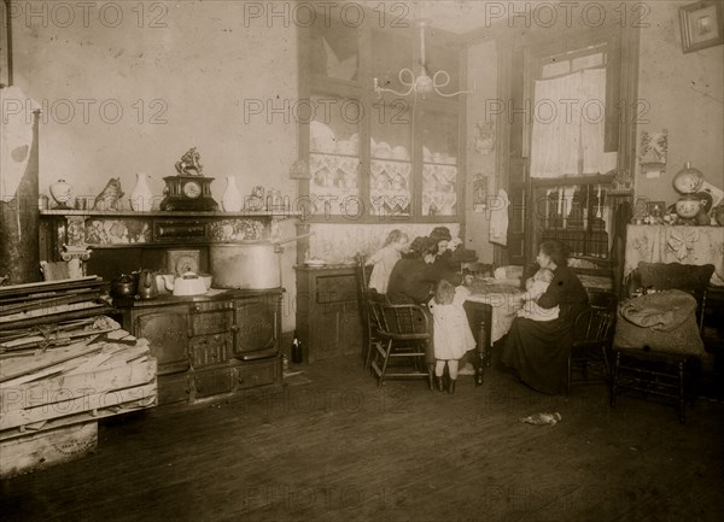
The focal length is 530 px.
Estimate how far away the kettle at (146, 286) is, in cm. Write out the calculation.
Endpoints: (147, 270), (147, 299)
Actual size ~ 22.4 cm
Size in pixels = 299 - 270 = 29 px
Distance from the camera = focal length * actual size / size in pixels = 530 * 22.4 / 29 = 409.4 cm
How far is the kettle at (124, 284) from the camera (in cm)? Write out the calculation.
Endpoints: (110, 285), (137, 285)
Actual size ~ 20.3 cm
Size in pixels = 137 - 110 = 27 px
Distance from the camera = focal length * actual size / size in pixels = 530 * 20.3 / 27 = 398.5 cm
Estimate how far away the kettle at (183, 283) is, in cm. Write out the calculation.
Endpoints: (163, 285), (211, 282)
Actual size ~ 39.3 cm
Size in pixels = sqrt((211 - 163)**2 + (285 - 282)**2) = 48 px
Distance from the camera = focal length * actual size / size in pixels = 530 * 39.3 / 48 = 433.9 cm
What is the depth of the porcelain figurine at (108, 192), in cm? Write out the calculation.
Endpoints: (119, 178), (95, 209)
Actual size ~ 32.2 cm
Size in pixels = sqrt((119 - 95)**2 + (209 - 178)**2) = 39 px
Distance from the camera = focal length * actual size / size in pixels = 530 * 32.2 / 39 = 437.6 cm
